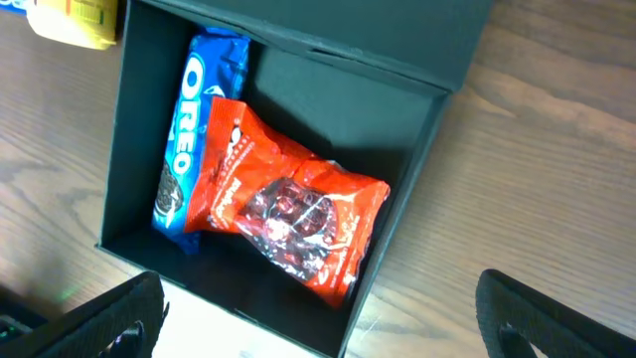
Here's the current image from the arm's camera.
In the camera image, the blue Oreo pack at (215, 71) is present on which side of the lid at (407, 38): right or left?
left
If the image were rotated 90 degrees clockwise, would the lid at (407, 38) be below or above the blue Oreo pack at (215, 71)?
below
